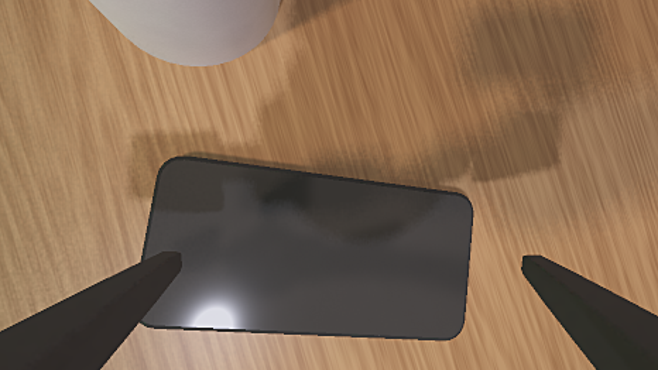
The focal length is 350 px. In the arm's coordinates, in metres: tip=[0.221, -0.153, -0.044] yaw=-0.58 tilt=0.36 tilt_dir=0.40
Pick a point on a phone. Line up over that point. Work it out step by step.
Phone: at (308, 253)
Where the gripper would land: (330, 239)
Error right in the image ≈ -0.010 m
Error up in the image ≈ -0.007 m
Image right, in the arm's axes = (cos(yaw), sin(yaw)) = (cos(-0.58), sin(-0.58)) = (0.836, -0.548)
Image up, in the arm's axes = (-sin(yaw), cos(yaw)) = (0.548, 0.836)
Move = error right × image right + error up × image up = -0.010 × (0.836, -0.548) + (-0.007) × (0.548, 0.836) = (-0.012, 0.000) m
Goal = tip + move = (0.221, -0.153) + (-0.012, 0.000) = (0.209, -0.153) m
Length of the move = √((-0.012)² + 0.000²) = 0.012 m
Lined up already (within 0.02 m)? 0.012 < 0.02, so yes
